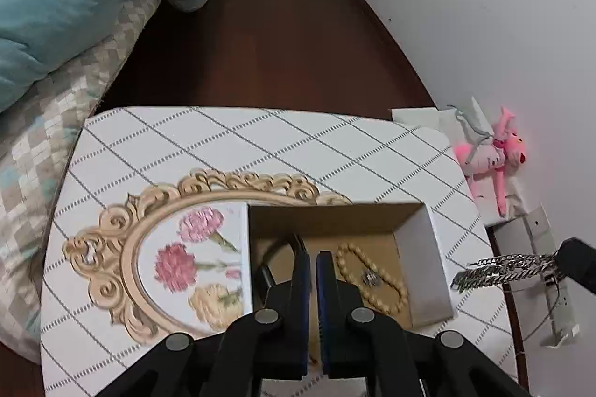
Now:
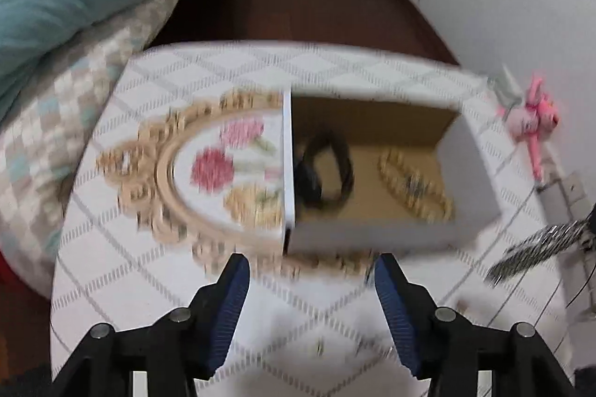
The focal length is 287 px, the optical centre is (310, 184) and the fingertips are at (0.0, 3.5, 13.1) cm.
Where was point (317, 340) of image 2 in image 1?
out of view
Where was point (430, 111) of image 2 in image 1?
[390, 206]
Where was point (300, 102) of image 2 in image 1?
[258, 210]
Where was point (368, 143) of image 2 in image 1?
[327, 235]
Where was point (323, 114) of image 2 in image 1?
[282, 216]
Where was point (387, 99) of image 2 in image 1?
[347, 203]
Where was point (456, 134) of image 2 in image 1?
[415, 224]
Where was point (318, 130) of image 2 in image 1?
[277, 232]
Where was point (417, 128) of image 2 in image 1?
[376, 219]
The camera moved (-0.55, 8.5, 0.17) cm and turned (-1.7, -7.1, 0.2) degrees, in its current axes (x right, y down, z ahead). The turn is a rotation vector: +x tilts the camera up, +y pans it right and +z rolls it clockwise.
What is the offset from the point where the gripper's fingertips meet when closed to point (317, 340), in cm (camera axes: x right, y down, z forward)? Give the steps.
Same point in image 1: out of view, so can't triangulate
Estimated depth ≈ 20.0 cm
Right of the camera ≈ 0.6 cm
Down from the camera ≈ 12.2 cm
From the fingertips = (right, down, depth) − fingertips = (0.6, 12.2, 20.0) − (0.0, 3.5, 13.1) = (0.6, 8.7, 6.9) cm
Would closing now pinch that exact spot? no
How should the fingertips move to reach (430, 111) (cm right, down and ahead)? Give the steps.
Same point in image 1: (390, 206)
Lens distortion: too large to triangulate
Estimated depth ≈ 25.5 cm
Right of the camera ≈ 11.6 cm
Down from the camera ≈ -7.0 cm
From the fingertips = (right, down, depth) − fingertips = (11.6, -7.0, 25.5) − (0.0, 3.5, 13.1) = (11.6, -10.5, 12.4) cm
Would closing now pinch that exact spot? no
